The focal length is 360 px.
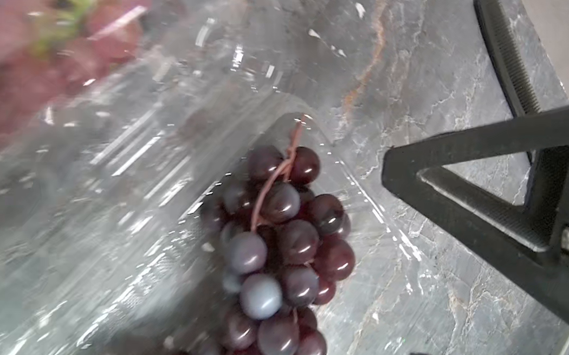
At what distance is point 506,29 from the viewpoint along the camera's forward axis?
0.34 m

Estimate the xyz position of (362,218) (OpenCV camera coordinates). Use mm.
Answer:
(53, 26, 253)

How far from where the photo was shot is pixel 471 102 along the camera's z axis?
315mm

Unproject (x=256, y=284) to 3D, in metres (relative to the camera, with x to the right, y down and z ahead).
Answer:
(-0.013, 0.044, 0.159)

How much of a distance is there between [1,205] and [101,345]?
0.08m

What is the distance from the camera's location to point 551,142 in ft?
0.39

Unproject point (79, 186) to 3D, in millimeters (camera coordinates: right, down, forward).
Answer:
(-104, 4, 177)

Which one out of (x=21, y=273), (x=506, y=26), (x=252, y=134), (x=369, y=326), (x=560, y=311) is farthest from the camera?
(x=506, y=26)

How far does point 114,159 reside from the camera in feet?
0.61

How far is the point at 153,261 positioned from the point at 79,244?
37 millimetres

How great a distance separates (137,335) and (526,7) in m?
0.43

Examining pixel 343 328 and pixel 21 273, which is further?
pixel 343 328

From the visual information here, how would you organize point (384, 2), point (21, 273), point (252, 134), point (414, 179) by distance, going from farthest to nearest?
1. point (384, 2)
2. point (252, 134)
3. point (21, 273)
4. point (414, 179)

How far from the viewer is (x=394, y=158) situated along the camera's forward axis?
148 mm

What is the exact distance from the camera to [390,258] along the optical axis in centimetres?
26.1

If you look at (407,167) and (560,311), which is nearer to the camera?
(560,311)

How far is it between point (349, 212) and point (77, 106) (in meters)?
0.17

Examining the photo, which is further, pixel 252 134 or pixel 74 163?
pixel 252 134

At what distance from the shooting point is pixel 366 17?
0.27 meters

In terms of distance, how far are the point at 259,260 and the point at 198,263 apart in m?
0.05

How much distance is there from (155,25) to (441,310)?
26.7cm

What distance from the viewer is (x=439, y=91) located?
0.30 metres

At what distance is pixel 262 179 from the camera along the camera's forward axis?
178mm
